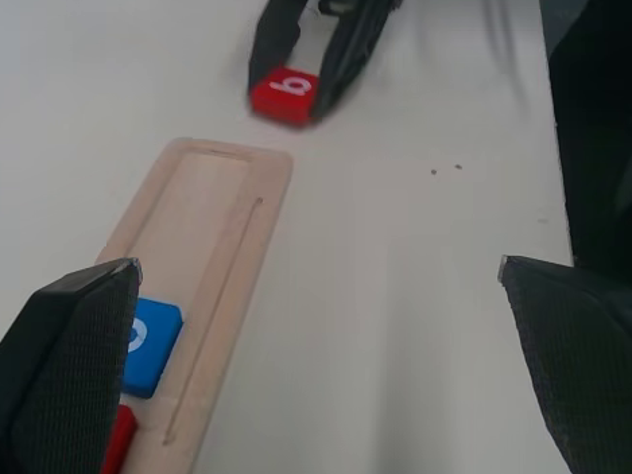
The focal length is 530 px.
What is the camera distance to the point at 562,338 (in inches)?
3.43

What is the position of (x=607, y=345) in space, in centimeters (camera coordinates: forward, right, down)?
(7.6, 4.0, 1.5)

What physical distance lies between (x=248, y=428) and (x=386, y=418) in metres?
0.042

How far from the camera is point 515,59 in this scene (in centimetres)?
31.3

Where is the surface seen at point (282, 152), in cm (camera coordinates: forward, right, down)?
(24.3, -1.6, -3.9)

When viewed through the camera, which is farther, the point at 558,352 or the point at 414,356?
the point at 414,356

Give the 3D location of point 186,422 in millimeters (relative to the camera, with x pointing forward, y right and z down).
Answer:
(158, -39, 55)

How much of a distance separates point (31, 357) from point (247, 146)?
0.624ft

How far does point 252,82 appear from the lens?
263 mm

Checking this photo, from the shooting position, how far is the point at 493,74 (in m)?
0.302

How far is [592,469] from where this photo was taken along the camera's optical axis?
8.0 cm

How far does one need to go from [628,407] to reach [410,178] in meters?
0.175

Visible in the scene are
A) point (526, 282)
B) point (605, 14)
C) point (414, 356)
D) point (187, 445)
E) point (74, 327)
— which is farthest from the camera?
point (605, 14)

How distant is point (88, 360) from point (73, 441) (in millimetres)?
11

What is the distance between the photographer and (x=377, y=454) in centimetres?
16.0

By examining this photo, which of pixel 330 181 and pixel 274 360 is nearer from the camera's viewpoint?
pixel 274 360

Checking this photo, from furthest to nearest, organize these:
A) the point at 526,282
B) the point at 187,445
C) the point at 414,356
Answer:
the point at 414,356 → the point at 187,445 → the point at 526,282

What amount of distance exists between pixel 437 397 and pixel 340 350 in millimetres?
34

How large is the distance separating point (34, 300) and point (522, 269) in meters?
0.083

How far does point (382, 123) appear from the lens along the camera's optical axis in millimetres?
266

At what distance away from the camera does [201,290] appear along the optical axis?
18.8 centimetres

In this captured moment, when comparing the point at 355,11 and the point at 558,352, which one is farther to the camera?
the point at 355,11

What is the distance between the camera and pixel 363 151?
251mm
